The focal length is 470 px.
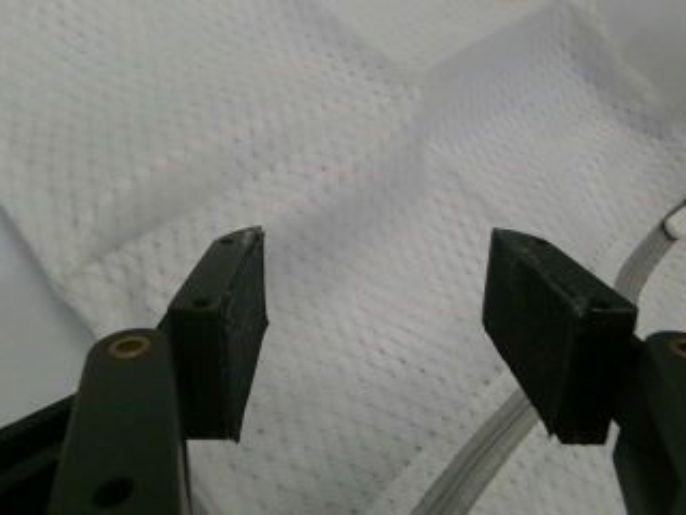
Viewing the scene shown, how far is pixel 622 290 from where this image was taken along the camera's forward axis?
19.7 centimetres

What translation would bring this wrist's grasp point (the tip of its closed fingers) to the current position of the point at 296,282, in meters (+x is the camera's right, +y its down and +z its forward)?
(-0.022, 0.002, 0.042)

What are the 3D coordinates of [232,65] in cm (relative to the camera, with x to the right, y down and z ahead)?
(-4.4, -7.6, 18.2)

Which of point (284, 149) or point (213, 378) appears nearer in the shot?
point (213, 378)

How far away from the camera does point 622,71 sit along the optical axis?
0.26m

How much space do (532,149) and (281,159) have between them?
119mm

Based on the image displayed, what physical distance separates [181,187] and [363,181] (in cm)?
6.6

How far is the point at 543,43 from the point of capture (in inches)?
9.79

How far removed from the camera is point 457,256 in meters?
0.18

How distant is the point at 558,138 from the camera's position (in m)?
0.23

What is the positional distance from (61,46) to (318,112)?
9.6 cm

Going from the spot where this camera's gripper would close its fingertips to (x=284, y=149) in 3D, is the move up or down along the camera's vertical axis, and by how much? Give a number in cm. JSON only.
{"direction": "up", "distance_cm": 4.7}

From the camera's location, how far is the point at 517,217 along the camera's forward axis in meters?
0.20

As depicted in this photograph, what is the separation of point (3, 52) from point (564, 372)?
19.5 cm

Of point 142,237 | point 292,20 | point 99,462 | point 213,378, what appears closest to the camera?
point 99,462

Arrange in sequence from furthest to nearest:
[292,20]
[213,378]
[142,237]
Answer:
[292,20] → [142,237] → [213,378]

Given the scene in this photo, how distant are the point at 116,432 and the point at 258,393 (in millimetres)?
87

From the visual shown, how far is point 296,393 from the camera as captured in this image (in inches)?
5.57

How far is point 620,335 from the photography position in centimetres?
7.2

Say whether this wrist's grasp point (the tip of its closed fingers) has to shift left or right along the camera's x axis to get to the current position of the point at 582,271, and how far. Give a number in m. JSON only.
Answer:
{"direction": "right", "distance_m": 0.035}

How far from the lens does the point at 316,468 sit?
134 mm

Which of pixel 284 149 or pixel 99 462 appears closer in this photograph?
pixel 99 462

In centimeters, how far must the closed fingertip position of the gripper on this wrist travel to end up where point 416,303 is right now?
5.7

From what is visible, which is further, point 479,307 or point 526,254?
point 479,307

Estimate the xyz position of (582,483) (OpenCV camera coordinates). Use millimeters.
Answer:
(81, 76, 158)

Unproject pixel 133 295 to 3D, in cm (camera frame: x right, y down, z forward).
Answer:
(-6.3, 1.1, 13.8)

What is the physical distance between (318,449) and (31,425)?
0.290ft
